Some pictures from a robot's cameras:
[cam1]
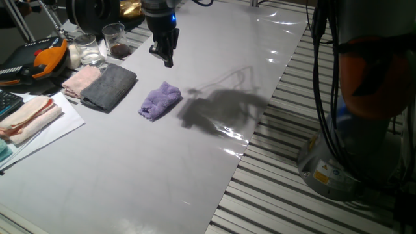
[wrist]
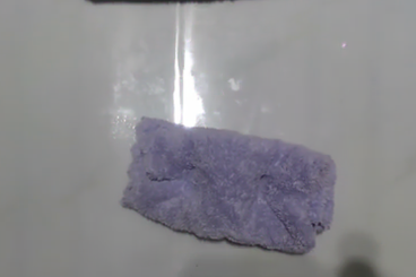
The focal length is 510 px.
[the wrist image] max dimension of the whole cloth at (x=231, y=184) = 15.4 centimeters
